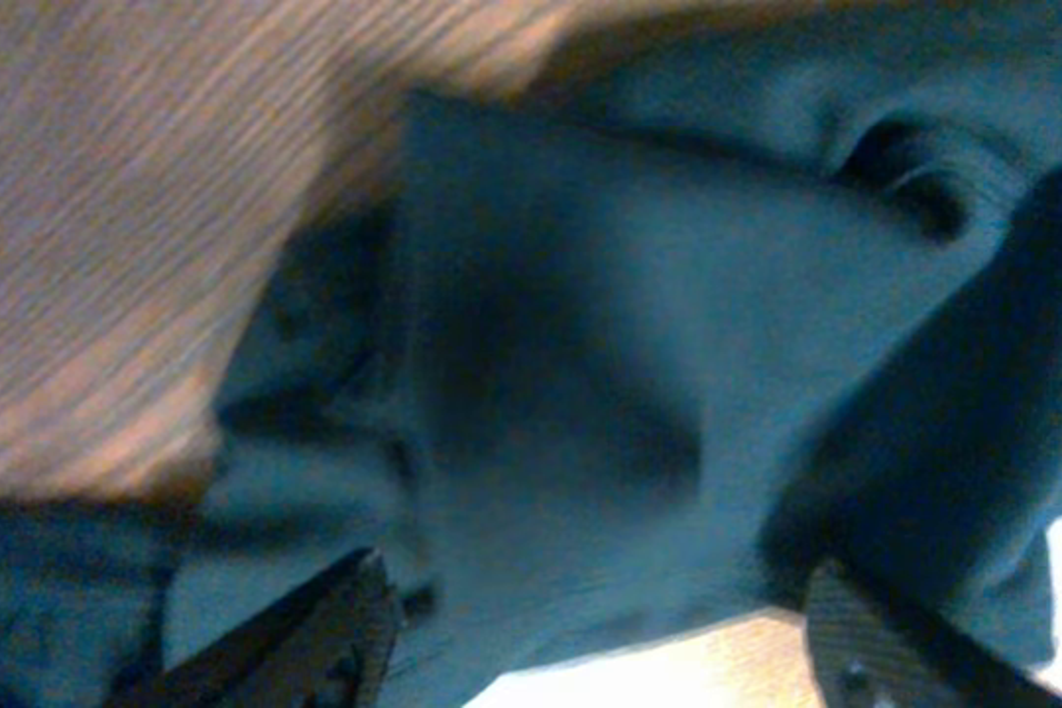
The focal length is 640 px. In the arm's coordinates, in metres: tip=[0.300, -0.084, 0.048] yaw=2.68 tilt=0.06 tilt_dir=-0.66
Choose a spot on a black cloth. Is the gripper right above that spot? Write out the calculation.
Black cloth: pixel (708, 343)
Where the gripper would land: (606, 507)
Gap right in the image ≈ 0.017 m
Gap up in the image ≈ 0.027 m
Image right, in the arm's axes = (cos(yaw), sin(yaw)) = (cos(2.68), sin(2.68)) = (-0.895, 0.445)
Image up, in the arm's axes = (-sin(yaw), cos(yaw)) = (-0.445, -0.895)
Move = gap right × image right + gap up × image up = 0.017 × (-0.895, 0.445) + 0.027 × (-0.445, -0.895) = (-0.027, -0.017) m
Goal = tip + move = (0.300, -0.084) + (-0.027, -0.017) = (0.273, -0.101) m
Distance to move = √((-0.027)² + (-0.017)²) = 0.032 m
Lined up (within 0.02 m)? 0.032 ≥ 0.02, so no
